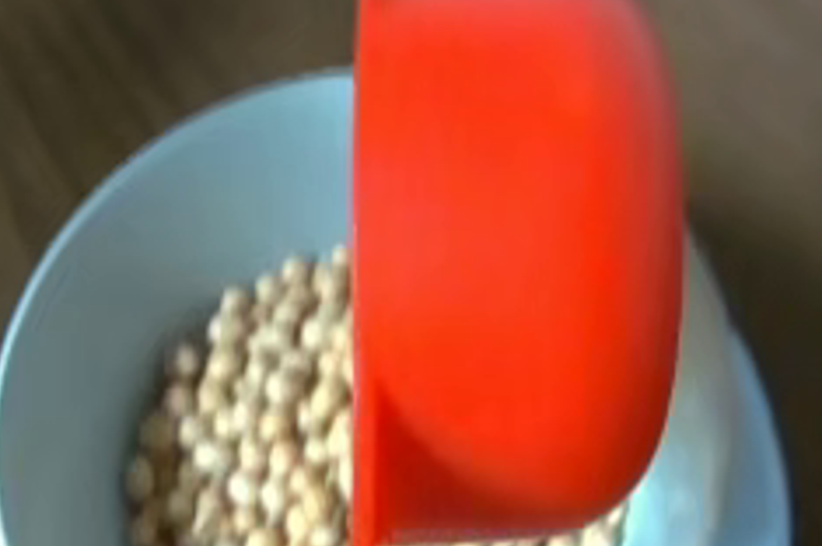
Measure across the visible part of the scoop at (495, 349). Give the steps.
Actual span ≈ 2.8 cm
Opposite edges: (354, 347), (672, 352)
Apparent span = √((672 - 354)² + (352 - 347)²) = 318 px
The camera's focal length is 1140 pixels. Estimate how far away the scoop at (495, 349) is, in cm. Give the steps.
Distance from the camera = focal length · actual span / apparent span = 1140 · 2.8 / 318 = 10.0 cm
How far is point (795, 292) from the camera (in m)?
0.263
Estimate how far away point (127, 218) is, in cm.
20.5
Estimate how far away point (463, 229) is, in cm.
9.3
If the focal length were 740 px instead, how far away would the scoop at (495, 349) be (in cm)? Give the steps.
Distance from the camera = focal length · actual span / apparent span = 740 · 2.8 / 318 = 6.5 cm
